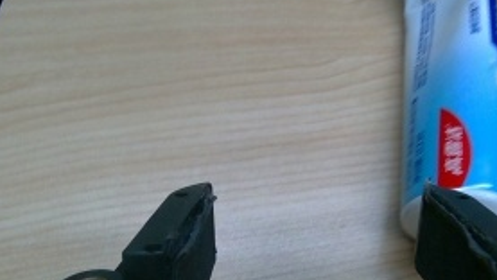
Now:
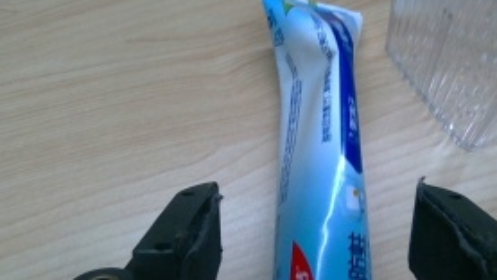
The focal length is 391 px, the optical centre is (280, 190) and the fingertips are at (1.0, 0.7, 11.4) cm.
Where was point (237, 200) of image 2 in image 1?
[357, 100]
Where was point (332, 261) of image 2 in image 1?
[485, 119]
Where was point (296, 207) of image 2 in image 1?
[440, 83]
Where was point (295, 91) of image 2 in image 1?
[426, 12]
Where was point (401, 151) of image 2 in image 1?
out of view
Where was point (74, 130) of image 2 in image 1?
[202, 24]
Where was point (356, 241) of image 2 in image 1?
out of view
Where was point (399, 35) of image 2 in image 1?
out of view
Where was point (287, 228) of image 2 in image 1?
[430, 102]
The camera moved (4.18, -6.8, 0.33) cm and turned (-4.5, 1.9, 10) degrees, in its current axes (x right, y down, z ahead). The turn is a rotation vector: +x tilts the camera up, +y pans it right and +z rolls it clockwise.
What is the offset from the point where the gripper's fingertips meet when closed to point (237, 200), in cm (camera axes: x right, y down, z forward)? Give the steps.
Same point in image 1: (357, 100)
Lens distortion: small
Without the rotation = (357, 100) rotated by (4.5, -1.9, -10) degrees = (326, 57)
Parallax in y = 57 - 200 = -143 px
Pixels from centre = 57 - 190 = -133 px
Depth = (focal length * move down - pixels from centre * move ahead) / parallax = (391 * (-6.8) - (-133) * 0.33) / (-143) = (-2658.8 - (-43.89)) / (-143) = -2614.91 / (-143) = 18.3 cm
Right of the camera = (x - centre x) * depth / focal length = (237 - 280) * 18.3 / 391 = -2.0 cm
Down from the camera = (y - centre y) * depth / focal length = (200 - 190) * 18.3 / 391 = 0.5 cm
From the fingertips = (right, down, depth) - fingertips = (-2.0, 0.5, 18.3) - (1.0, 0.7, 11.4) = (-3.0, -0.2, 6.9) cm
Between the fingers? no
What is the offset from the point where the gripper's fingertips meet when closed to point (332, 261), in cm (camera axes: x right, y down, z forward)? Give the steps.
Same point in image 1: (485, 119)
Lens distortion: small
Without the rotation = (485, 119) rotated by (4.5, -1.9, -10) degrees = (455, 54)
Parallax in y = 54 - 261 = -207 px
Pixels from centre = 54 - 190 = -136 px
Depth = (focal length * move down - pixels from centre * move ahead) / parallax = (391 * (-6.8) - (-136) * 0.33) / (-207) = (-2658.8 - (-44.88)) / (-207) = -2613.92 / (-207) = 12.6 cm
Right of the camera = (x - centre x) * depth / focal length = (332 - 280) * 12.6 / 391 = 1.7 cm
Down from the camera = (y - centre y) * depth / focal length = (261 - 190) * 12.6 / 391 = 2.3 cm
From the fingertips = (right, down, depth) - fingertips = (1.7, 2.3, 12.6) - (1.0, 0.7, 11.4) = (0.7, 1.6, 1.2) cm
Between the fingers? no
